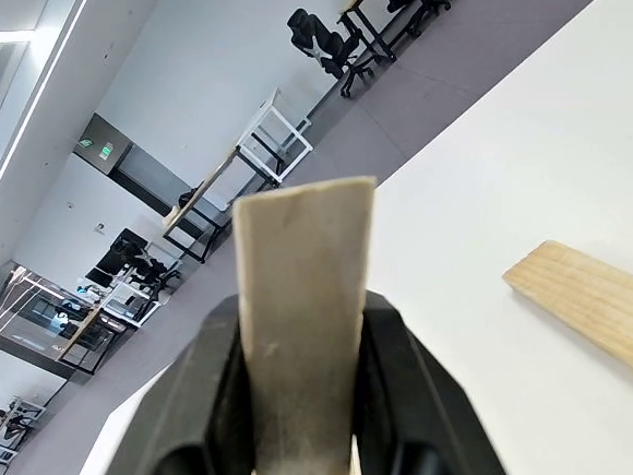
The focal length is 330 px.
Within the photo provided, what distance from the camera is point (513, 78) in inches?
13.99

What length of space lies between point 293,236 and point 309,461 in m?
0.05

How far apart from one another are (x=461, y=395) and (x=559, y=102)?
320mm

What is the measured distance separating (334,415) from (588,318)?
16.7 centimetres

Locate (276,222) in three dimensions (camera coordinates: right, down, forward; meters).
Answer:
(-0.007, -0.003, 0.060)

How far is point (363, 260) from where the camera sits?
2.44 inches

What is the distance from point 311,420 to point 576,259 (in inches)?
7.47

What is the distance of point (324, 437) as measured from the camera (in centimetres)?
6.8

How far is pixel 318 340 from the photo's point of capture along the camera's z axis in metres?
0.06

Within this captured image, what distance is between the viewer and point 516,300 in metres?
0.21

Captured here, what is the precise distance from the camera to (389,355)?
0.198ft

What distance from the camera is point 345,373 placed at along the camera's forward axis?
65 millimetres

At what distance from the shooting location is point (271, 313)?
0.06 meters

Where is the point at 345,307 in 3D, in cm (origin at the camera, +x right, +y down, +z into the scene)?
(0.6, 1.3, 6.2)

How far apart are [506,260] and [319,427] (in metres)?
0.21

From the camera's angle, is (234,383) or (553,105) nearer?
(234,383)

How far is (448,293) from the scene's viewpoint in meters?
0.25

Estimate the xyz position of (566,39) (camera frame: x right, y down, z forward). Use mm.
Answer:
(238, -187, 327)
